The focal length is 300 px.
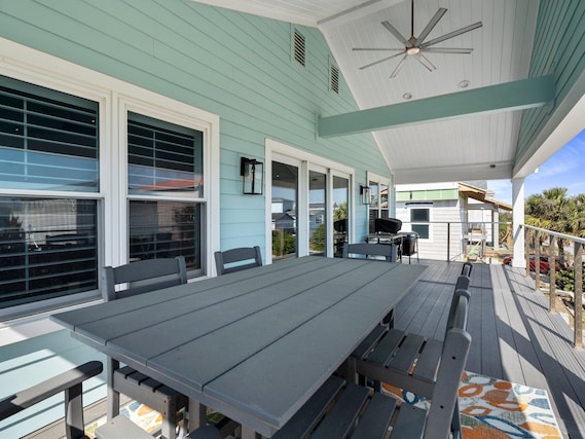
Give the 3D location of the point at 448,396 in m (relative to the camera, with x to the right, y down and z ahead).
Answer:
(0.43, 0.48, 0.82)

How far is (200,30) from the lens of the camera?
2700 millimetres

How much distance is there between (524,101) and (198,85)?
3.40 m

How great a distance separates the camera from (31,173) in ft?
5.64

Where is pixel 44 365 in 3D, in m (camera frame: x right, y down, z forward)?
(-1.47, 0.87, 1.76)

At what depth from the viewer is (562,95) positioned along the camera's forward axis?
8.52ft

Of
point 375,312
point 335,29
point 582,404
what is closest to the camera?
point 375,312

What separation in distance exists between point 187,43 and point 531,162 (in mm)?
5897

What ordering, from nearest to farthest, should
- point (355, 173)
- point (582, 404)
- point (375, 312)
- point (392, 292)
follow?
point (375, 312) < point (392, 292) < point (582, 404) < point (355, 173)

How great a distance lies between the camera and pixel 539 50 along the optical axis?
12.2 ft

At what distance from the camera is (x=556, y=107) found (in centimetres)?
281

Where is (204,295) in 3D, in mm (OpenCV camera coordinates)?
(-462, 397, 1558)

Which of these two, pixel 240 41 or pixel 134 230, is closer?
pixel 134 230

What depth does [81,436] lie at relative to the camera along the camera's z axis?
1114mm

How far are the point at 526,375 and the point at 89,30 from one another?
4022mm

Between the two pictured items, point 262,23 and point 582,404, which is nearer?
point 582,404

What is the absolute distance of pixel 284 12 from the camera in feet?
11.3

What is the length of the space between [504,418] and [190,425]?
1.95m

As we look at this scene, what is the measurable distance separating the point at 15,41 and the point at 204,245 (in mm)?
1825

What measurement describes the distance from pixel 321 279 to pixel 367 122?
295 cm

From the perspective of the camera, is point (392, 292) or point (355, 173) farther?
point (355, 173)

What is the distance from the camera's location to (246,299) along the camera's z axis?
1496mm

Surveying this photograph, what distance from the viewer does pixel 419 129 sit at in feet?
22.3
